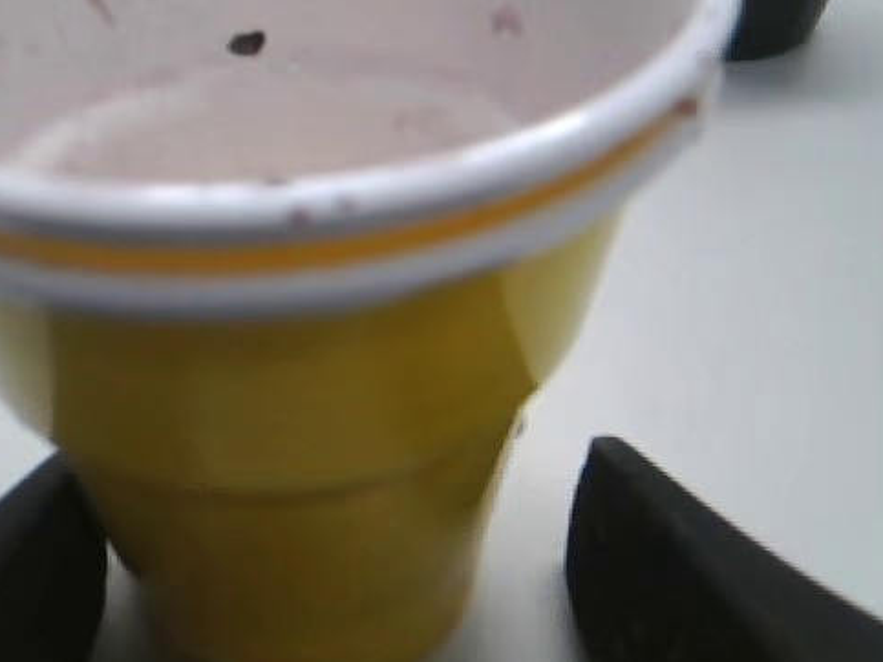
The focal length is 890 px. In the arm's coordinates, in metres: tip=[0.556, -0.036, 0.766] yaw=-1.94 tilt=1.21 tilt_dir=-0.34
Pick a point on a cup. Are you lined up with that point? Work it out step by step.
Cup: at (293, 386)
Spot straight below the gripper: (345, 568)
Error right in the picture: about -0.001 m
Error up in the picture: about -0.022 m, ignoring height (the point only appears above the landing spot because of the viewpoint)
Picture right, in the arm's axes = (cos(yaw), sin(yaw)) = (cos(-1.94), sin(-1.94)) = (-0.361, -0.933)
Picture up, in the arm's axes = (-sin(yaw), cos(yaw)) = (0.933, -0.361)
Move = error right * picture right + error up * picture up = -0.001 * (-0.361, -0.933) + (-0.022) * (0.933, -0.361) = (-0.020, 0.009) m
New position = tip + move = (0.556, -0.036) + (-0.020, 0.009) = (0.536, -0.027) m
Distance to move = sqrt((-0.020)^2 + 0.009^2) = 0.022 m
Lined up (within 0.02 m)? 0.022 >= 0.02, so no
